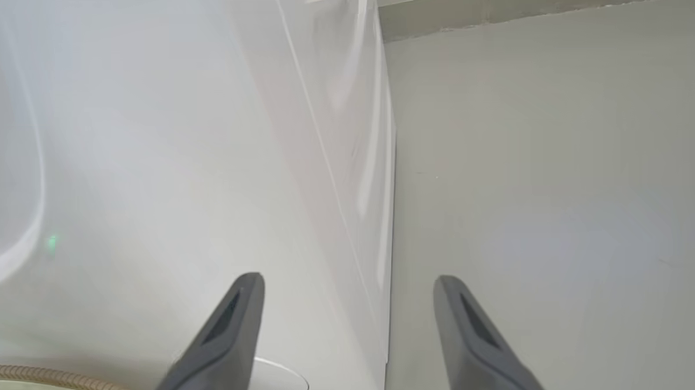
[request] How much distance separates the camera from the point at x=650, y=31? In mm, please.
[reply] about 656 mm
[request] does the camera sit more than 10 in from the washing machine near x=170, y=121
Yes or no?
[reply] no
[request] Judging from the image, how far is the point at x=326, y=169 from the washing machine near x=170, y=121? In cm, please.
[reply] about 8.3 cm
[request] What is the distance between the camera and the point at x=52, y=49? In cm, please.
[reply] about 13.8 cm
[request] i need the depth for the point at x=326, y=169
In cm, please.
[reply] about 21.5 cm
